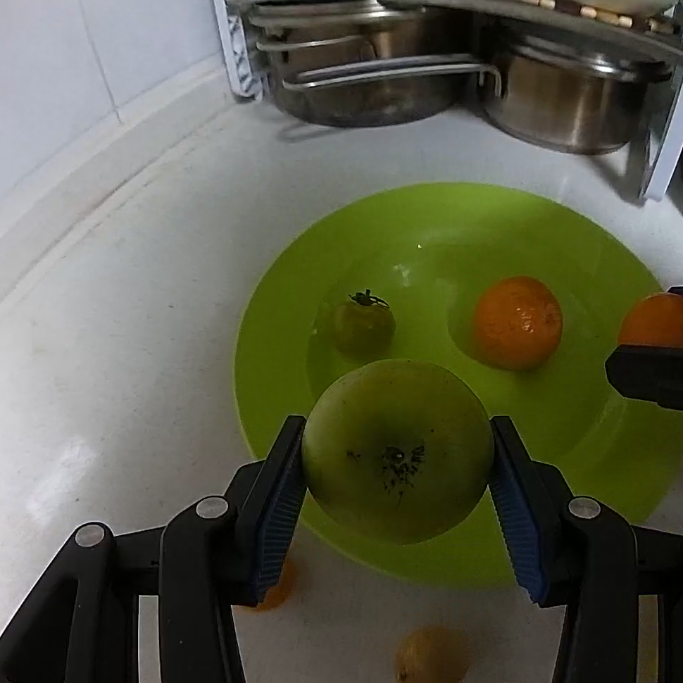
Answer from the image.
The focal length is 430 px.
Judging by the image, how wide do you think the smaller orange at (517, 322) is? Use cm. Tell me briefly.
Measured across, the smaller orange at (517, 322) comes to 3.9 centimetres.
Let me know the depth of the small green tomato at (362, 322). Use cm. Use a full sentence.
The small green tomato at (362, 322) lies at roughly 18.9 centimetres from the camera.
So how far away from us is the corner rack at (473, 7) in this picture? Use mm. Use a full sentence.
In camera coordinates, the corner rack at (473, 7) has a depth of 225 millimetres.
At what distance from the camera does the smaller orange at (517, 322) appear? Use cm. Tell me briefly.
The depth of the smaller orange at (517, 322) is 17.3 centimetres.
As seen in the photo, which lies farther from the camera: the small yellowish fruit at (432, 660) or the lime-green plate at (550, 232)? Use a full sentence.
As for the small yellowish fruit at (432, 660) and the lime-green plate at (550, 232), the farther away is the lime-green plate.
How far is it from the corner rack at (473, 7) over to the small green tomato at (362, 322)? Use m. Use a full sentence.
The segment joining the corner rack at (473, 7) and the small green tomato at (362, 322) has a length of 0.215 metres.
